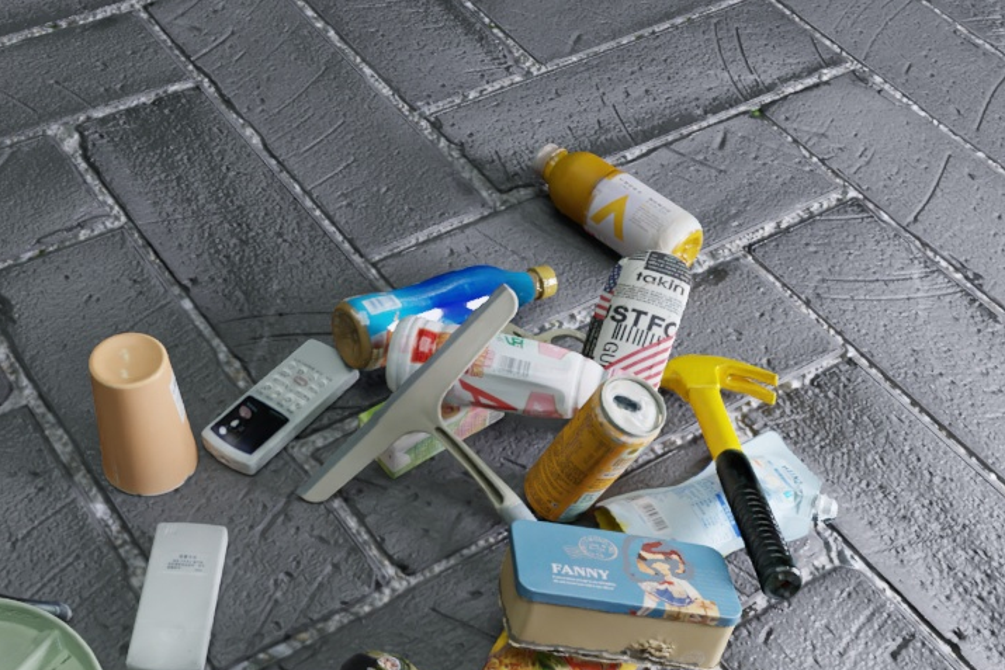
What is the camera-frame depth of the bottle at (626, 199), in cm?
126.1
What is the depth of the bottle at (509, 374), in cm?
104.9
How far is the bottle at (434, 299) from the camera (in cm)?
115.9
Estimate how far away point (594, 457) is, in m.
0.988
